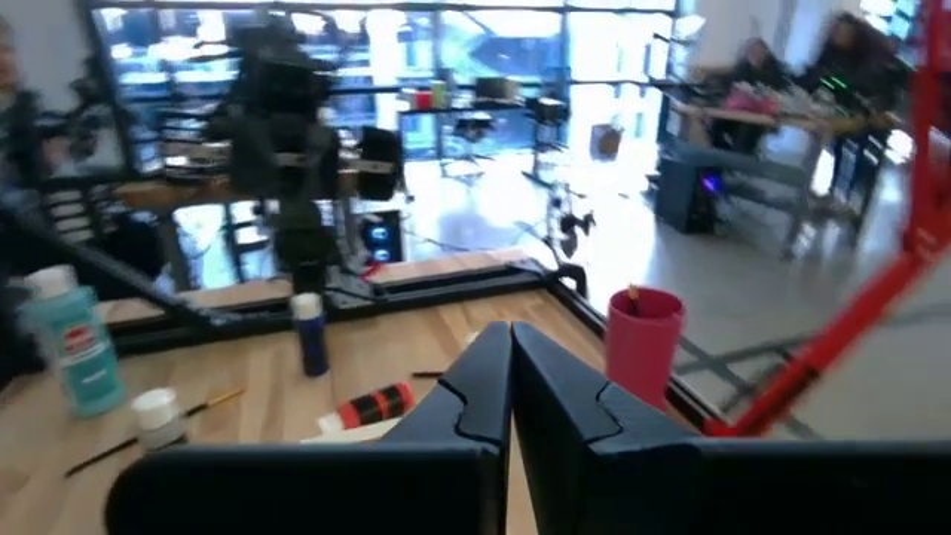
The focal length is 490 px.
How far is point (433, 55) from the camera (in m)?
4.120
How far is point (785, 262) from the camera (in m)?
3.001
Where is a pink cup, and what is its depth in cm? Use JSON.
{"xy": [642, 336], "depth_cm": 45.0}
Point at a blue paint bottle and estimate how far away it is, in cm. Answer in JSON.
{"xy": [305, 302], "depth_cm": 56.2}
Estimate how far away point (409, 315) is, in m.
0.725
